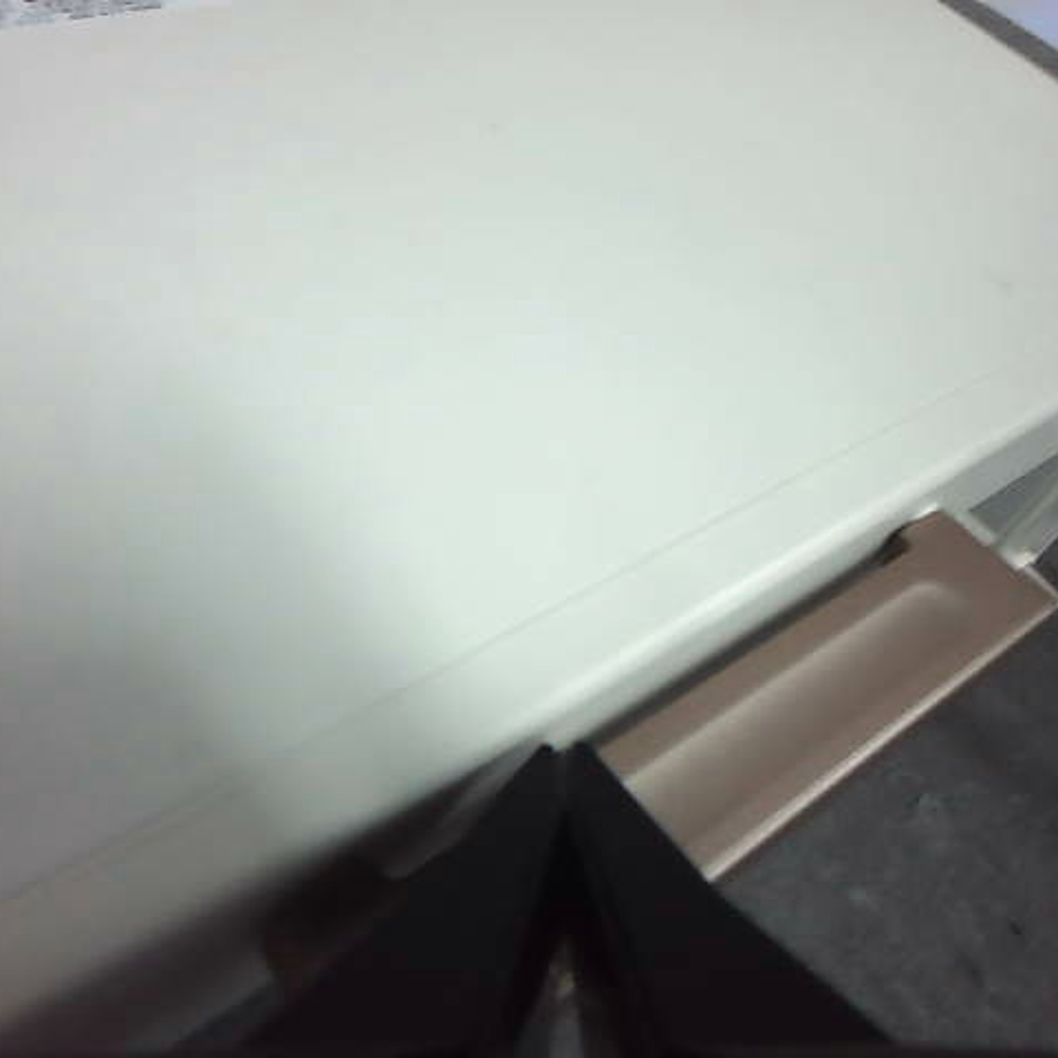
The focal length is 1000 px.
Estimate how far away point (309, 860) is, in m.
0.111
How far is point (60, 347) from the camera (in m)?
0.151
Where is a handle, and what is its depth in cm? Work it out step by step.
Position in the image: (847, 684)
Edges: (791, 627), (884, 744)
Span in pixels = √((884 - 791)² + (744 - 627)²) = 149 px
Actual span ≈ 2.2 cm
Distance = focal length · actual span / span in pixels = 1000 · 2.2 / 149 = 14.8 cm
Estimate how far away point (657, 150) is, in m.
0.214
